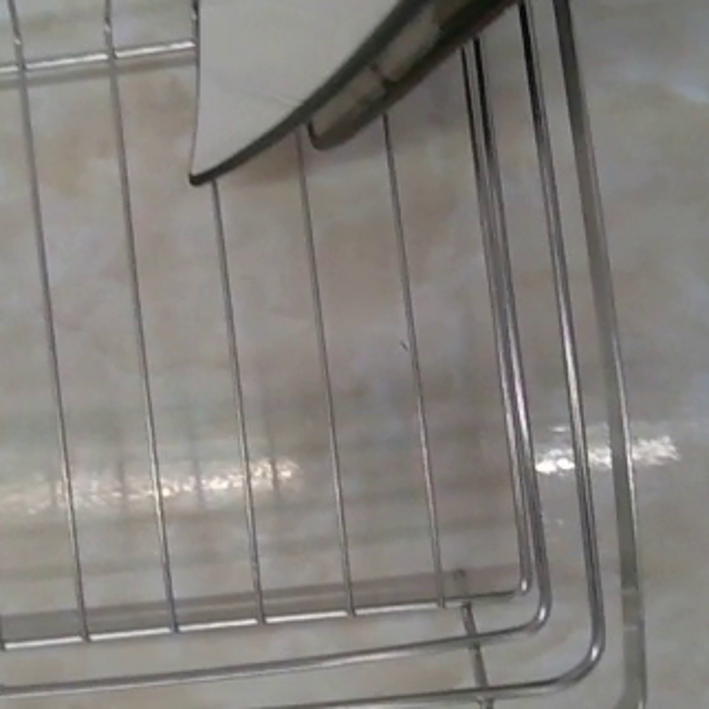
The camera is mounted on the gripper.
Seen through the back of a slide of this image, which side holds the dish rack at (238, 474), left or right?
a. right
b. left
a
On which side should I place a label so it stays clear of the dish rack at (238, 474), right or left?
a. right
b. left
a
